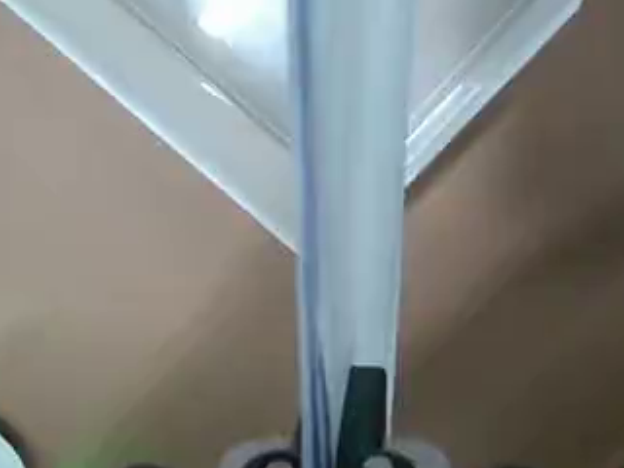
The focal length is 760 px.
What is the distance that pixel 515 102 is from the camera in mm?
526

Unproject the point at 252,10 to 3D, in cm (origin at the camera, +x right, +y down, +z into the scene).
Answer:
(-4.3, -16.1, 54.1)

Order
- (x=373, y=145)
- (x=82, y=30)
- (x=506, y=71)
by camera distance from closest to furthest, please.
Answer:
(x=373, y=145), (x=506, y=71), (x=82, y=30)

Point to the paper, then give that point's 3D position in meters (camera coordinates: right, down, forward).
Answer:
[344,73], at (0.006, -0.027, 0.126)

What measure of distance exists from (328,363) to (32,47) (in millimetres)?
532

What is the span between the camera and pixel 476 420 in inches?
24.67

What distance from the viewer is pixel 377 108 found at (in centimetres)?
15.4

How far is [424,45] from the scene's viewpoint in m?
0.53

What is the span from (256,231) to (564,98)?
0.26 meters

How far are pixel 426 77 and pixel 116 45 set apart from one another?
0.21 m

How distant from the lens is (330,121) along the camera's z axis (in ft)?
0.39

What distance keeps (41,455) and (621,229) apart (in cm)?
54.7

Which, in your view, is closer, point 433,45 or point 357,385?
point 357,385

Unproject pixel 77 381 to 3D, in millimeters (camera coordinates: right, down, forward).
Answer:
(-202, 126, 696)

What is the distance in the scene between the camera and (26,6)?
478 millimetres

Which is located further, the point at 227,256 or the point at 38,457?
the point at 38,457

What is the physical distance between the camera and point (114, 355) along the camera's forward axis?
2.222ft

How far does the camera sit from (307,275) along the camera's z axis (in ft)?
0.38
